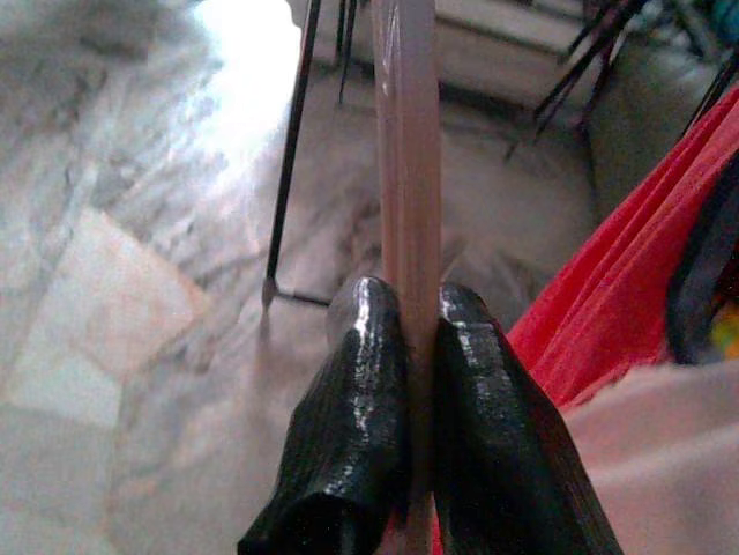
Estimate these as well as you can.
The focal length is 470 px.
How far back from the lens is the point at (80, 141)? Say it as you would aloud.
Ninety-eight centimetres
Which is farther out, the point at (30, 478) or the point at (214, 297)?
The point at (214, 297)
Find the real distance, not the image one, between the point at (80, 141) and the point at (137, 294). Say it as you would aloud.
Forty centimetres
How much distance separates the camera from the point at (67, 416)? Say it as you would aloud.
Sixty-nine centimetres
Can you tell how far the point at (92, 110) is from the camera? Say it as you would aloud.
One hundred four centimetres
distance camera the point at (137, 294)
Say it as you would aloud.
Eighty-two centimetres
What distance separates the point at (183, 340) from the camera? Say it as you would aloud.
Seventy-nine centimetres
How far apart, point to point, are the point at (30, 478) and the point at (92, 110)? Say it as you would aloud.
Seventy-seven centimetres
